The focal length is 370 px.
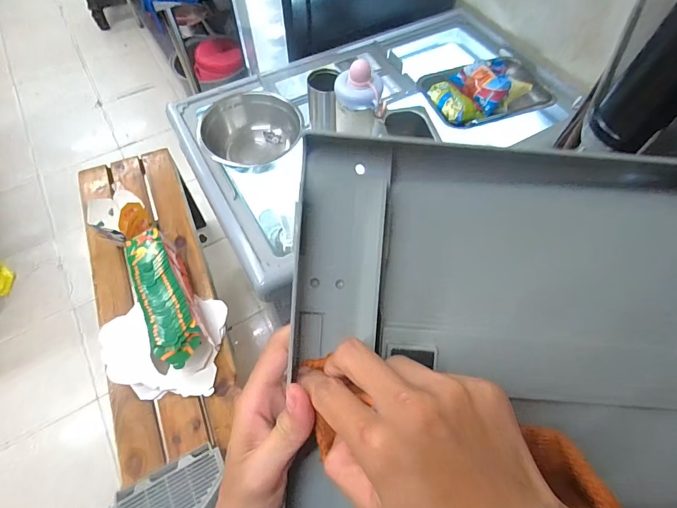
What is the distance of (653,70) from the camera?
0.304m

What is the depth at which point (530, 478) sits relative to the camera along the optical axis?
153 millimetres

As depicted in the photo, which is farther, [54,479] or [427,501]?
[54,479]

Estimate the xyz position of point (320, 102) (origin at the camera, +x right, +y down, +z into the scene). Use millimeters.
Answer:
(-33, -282, 694)

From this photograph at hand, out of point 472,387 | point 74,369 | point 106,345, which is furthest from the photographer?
point 74,369

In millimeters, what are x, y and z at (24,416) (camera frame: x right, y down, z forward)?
(-1086, 560, 1290)

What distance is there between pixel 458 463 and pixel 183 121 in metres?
0.920

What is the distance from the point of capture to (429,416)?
0.154 metres

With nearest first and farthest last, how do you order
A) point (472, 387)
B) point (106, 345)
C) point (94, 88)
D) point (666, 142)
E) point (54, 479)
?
point (472, 387)
point (666, 142)
point (106, 345)
point (54, 479)
point (94, 88)

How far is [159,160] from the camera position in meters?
1.239

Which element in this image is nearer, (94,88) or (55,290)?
(55,290)

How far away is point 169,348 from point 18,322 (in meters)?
1.045

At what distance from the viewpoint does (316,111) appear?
71.1cm

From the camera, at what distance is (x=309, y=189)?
0.222m

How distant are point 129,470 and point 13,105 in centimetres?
217.1

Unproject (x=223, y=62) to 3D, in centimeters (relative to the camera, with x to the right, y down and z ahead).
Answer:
(-51.0, -84.8, 165.3)

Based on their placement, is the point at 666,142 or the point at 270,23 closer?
the point at 666,142

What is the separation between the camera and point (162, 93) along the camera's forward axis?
2.158 m

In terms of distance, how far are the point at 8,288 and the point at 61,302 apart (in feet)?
0.755

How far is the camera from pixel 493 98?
81.4cm

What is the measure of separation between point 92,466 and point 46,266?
825 millimetres

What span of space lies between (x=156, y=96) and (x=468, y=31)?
5.966 feet

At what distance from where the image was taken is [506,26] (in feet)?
3.370
